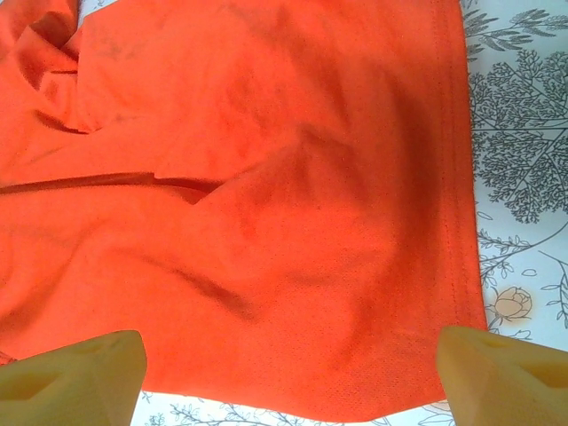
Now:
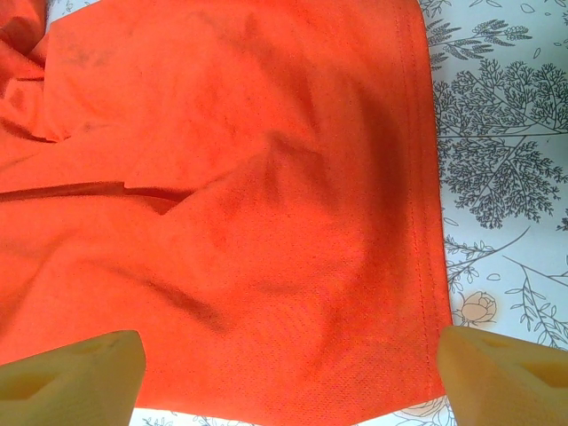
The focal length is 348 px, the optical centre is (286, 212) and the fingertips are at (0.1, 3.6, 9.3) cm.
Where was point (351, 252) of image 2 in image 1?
[382, 244]
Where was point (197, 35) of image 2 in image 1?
[228, 27]
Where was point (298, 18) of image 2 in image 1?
[330, 9]
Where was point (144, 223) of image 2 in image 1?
[174, 213]
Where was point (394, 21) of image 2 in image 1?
[430, 12]
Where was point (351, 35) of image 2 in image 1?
[385, 26]
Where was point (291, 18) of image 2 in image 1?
[323, 9]
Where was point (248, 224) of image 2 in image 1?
[278, 216]
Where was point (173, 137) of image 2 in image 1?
[203, 128]
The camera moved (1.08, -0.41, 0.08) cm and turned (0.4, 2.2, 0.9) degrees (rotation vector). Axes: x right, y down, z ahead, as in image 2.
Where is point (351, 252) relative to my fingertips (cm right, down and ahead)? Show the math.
Same point in image 1: (382, 244)
Lens distortion: small
Corrected for the turn = (382, 244) rotated by (-0.4, -2.2, -0.9) degrees = (368, 245)
Shift in x = 368 − 351 = 17 px
Pixels from centre = 368 − 286 = 82 px
Depth = (focal length × move right − pixels from centre × move ahead) ÷ shift = (348 × 1.08 − 82 × 0.08) ÷ 17 = (375.84 − 6.56) ÷ 17 = 369.28 ÷ 17 = 21.7 cm
Right of the camera = (x − centre x) × depth ÷ focal length = (351 − 286) × 21.7 ÷ 348 = 4.1 cm
Down from the camera = (y − centre y) × depth ÷ focal length = (252 − 212) × 21.7 ÷ 348 = 2.5 cm
From the fingertips = (right, down, depth) − fingertips = (4.1, 2.5, 21.7) − (0.1, 3.6, 9.3) = (4.0, -1.1, 12.4) cm
Would the fingertips close on that exact spot? no
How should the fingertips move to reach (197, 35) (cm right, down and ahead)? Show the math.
Same point in image 1: (228, 27)
Lens distortion: small
Corrected for the turn = (228, 27) rotated by (-0.4, -2.2, -0.9) degrees = (212, 30)
Shift in x = 212 − 197 = 15 px
Pixels from centre = 212 − 286 = -74 px
Depth = (focal length × move right − pixels from centre × move ahead) ÷ shift = (348 × 1.08 − (-74) × 0.08) ÷ 15 = (375.84 − (-5.92)) ÷ 15 = 381.76 ÷ 15 = 25.5 cm
Right of the camera ≈ -6.6 cm
Down from the camera ≈ -13.1 cm
From the fingertips = (right, down, depth) − fingertips = (-6.6, -13.1, 25.5) − (0.1, 3.6, 9.3) = (-6.7, -16.7, 16.2) cm
Would the fingertips close on that exact spot? no
